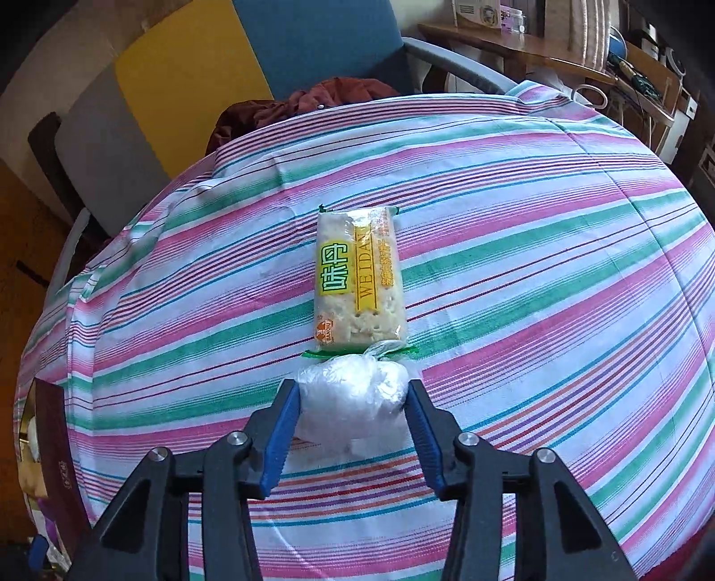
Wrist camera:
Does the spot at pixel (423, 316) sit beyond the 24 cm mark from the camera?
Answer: no
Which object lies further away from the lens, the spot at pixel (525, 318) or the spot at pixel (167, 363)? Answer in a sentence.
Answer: Checking the spot at pixel (525, 318) against the spot at pixel (167, 363), the farther from the camera turns out to be the spot at pixel (167, 363).
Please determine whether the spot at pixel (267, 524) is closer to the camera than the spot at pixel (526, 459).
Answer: no
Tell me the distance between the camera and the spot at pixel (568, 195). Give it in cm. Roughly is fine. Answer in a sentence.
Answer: The camera's distance to the spot at pixel (568, 195) comes out to 17 cm.
